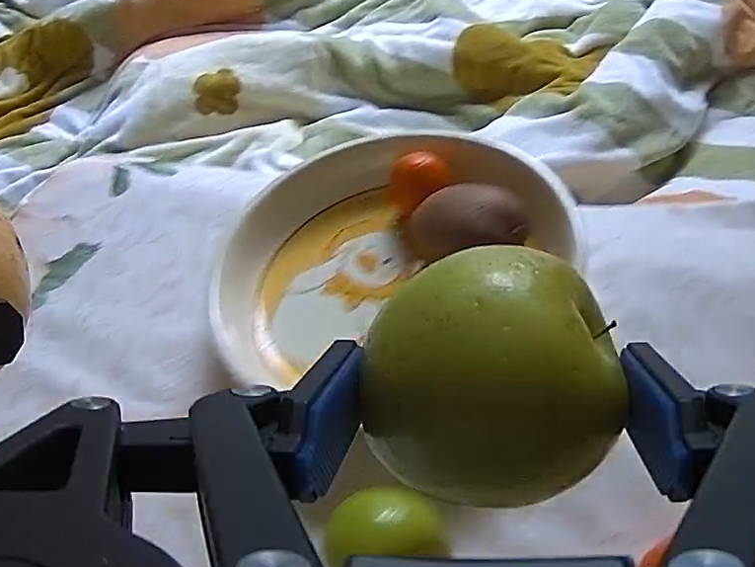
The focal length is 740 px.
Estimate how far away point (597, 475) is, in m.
0.303
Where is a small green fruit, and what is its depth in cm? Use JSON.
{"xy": [386, 524], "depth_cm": 25.0}
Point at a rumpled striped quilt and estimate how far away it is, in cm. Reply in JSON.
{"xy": [478, 20], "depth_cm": 85.6}
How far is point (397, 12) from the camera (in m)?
0.933
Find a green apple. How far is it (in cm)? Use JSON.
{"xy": [492, 375], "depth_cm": 11.4}
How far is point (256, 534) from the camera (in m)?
0.063
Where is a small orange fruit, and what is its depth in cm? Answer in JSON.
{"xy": [420, 175], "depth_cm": 40.8}
